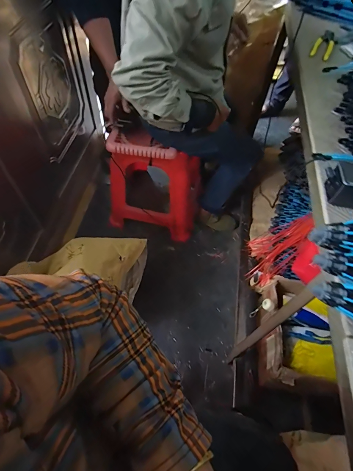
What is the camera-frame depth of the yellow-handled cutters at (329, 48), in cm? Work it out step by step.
Edge pixels: (327, 30), (313, 57)
Physical span across the line of sight ≈ 8.2 cm
Span in the image = √((327 − 313)² + (57 − 30)²) = 30 px
Focal length ≈ 270 px
Depth = focal length × physical span ÷ span in the image = 270 × 8.2 ÷ 30 = 73.8 cm
